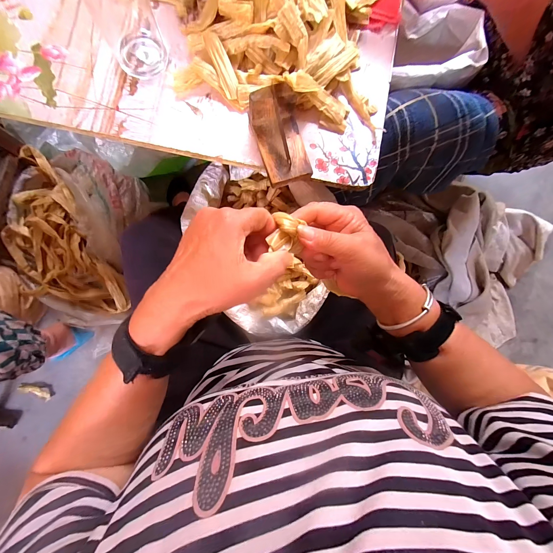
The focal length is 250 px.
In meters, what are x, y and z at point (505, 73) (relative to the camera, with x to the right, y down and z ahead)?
(0.420, -0.372, 0.464)

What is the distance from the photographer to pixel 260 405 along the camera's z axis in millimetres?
203

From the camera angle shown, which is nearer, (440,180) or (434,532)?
(434,532)

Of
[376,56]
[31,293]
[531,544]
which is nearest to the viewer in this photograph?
[531,544]

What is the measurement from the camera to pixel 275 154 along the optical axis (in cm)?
34.7

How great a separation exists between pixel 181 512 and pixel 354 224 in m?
0.243

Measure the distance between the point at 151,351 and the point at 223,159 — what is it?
28.2 cm

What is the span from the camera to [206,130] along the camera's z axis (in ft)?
1.196

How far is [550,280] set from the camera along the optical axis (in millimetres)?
839

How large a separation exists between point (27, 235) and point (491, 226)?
1.272 meters

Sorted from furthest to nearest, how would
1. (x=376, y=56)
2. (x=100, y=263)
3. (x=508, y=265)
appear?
(x=508, y=265)
(x=100, y=263)
(x=376, y=56)

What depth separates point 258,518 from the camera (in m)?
0.137

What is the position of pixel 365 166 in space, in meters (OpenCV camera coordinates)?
(0.134, -0.164, 0.378)

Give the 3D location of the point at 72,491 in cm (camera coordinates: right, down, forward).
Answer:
(-15.1, 15.9, 18.7)

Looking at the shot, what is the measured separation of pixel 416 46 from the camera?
578mm

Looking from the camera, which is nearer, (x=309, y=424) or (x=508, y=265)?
(x=309, y=424)

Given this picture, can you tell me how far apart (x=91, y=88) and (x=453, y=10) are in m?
0.690

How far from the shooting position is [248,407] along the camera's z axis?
0.202 metres

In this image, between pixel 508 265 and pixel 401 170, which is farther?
pixel 508 265

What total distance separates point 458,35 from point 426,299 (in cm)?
63.2

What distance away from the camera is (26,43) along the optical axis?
349 mm

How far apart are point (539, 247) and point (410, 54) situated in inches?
26.59

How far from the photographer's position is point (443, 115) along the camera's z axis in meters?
0.427
